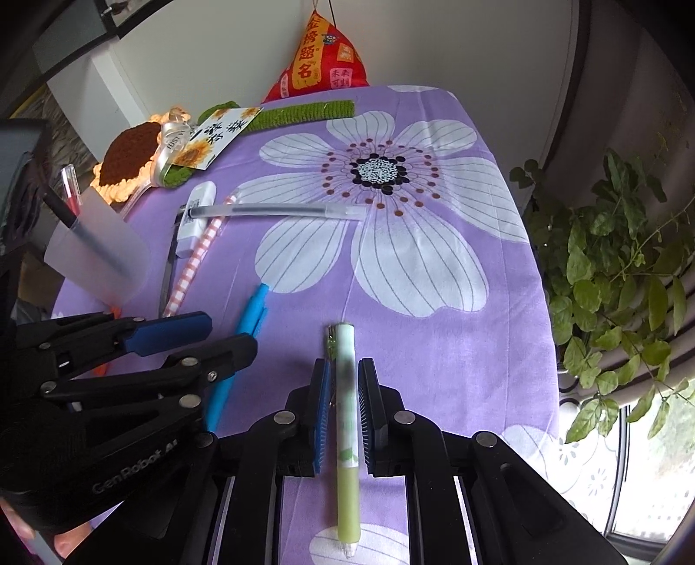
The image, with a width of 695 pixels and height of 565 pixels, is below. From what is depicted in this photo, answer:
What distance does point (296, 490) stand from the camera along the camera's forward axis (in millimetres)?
111

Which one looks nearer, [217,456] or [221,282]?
[217,456]

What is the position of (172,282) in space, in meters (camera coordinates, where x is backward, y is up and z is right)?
(-0.186, 0.012, -0.141)

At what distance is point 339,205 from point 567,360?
0.414 metres

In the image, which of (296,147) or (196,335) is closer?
(196,335)

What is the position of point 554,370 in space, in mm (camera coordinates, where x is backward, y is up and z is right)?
(-115, -42, 120)

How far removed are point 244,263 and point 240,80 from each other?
21.39 inches

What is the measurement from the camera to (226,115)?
25.5cm

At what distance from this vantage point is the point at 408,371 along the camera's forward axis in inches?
5.19

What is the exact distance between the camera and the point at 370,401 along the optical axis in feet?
0.287

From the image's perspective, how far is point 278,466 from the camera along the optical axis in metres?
0.063

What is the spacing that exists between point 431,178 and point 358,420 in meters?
0.181

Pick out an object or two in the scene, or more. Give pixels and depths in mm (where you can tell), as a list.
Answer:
- green pen (347, 417): 120 mm
- cup (97, 257)

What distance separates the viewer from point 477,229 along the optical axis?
16.4cm

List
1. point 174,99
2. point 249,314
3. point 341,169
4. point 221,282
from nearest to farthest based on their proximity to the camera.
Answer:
point 249,314
point 221,282
point 341,169
point 174,99

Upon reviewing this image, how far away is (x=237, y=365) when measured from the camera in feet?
0.417

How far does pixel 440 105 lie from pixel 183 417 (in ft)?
1.189

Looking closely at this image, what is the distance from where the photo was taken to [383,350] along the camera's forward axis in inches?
5.48
